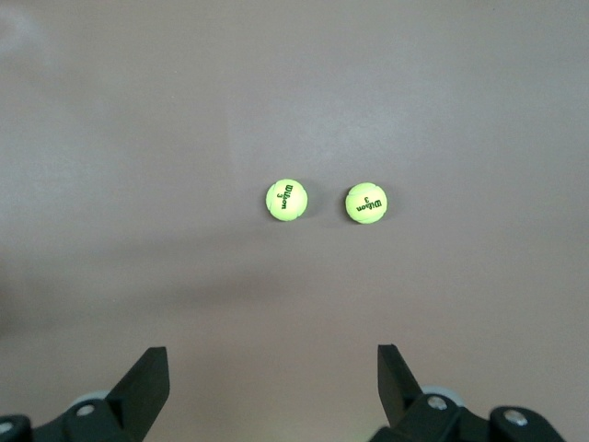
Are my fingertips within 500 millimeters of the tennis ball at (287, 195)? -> Yes.
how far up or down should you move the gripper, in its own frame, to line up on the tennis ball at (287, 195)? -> Up by 55 millimeters.
